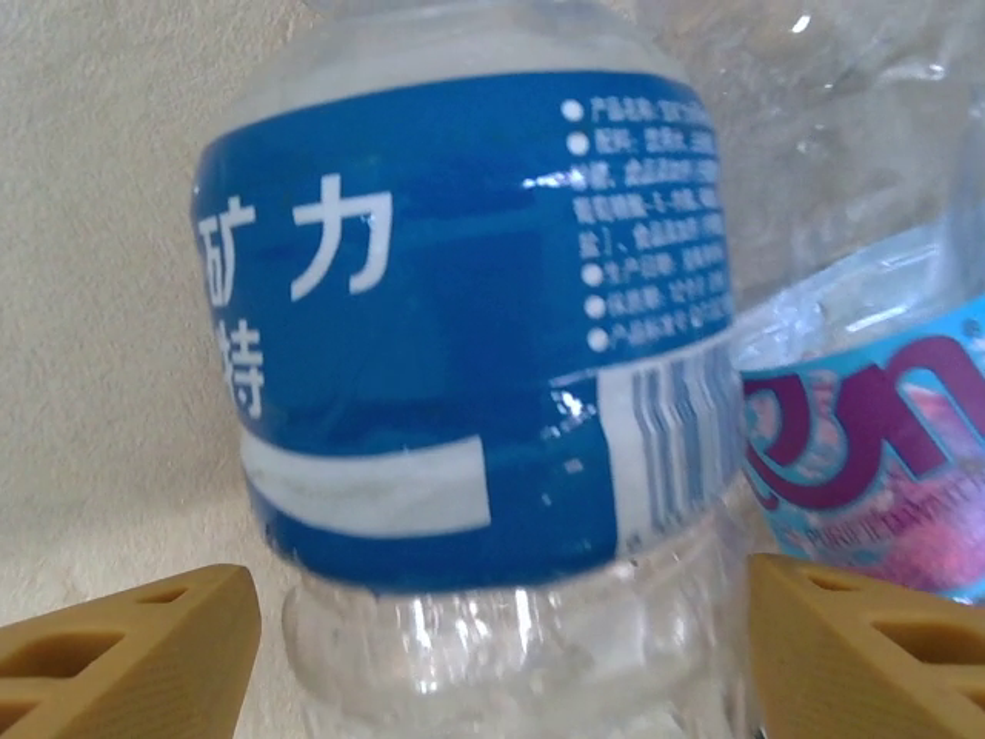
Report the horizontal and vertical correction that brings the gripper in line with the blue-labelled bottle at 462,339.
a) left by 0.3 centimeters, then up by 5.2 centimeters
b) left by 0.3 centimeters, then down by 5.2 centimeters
a
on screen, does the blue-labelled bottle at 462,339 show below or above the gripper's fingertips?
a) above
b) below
a
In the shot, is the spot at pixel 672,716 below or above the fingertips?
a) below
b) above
a
